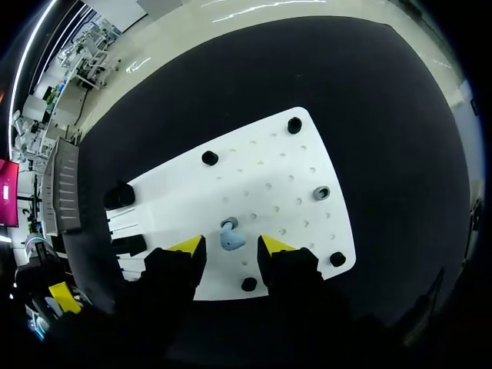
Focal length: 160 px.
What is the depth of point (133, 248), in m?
0.145
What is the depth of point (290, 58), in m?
0.149
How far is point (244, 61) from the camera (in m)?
0.164
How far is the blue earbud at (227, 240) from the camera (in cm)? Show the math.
Physical size ≈ 1.6 cm
Endpoints: (221, 247), (237, 231)
Size in the image = √((237 - 221)² + (247 - 231)²) = 23 px
Distance from the camera = focal length × physical size / size in the image = 160 × 1.6 / 23 = 11.1 cm
